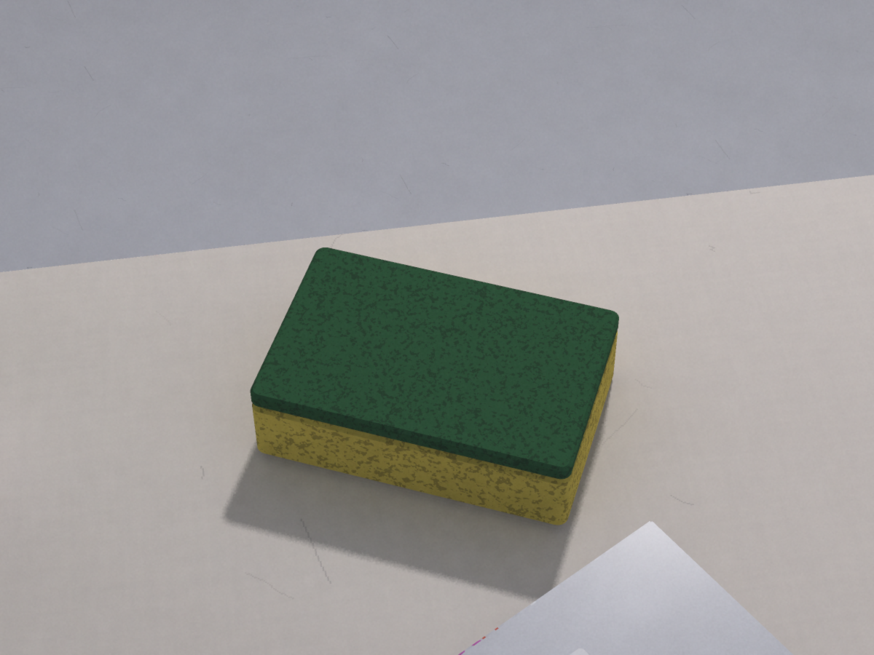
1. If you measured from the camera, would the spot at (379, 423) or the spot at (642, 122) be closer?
the spot at (379, 423)
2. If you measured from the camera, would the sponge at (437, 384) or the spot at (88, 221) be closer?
the sponge at (437, 384)
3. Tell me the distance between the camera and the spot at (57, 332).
25.7 in
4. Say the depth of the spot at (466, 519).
23.6 in
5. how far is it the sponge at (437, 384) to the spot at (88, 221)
42.2 in
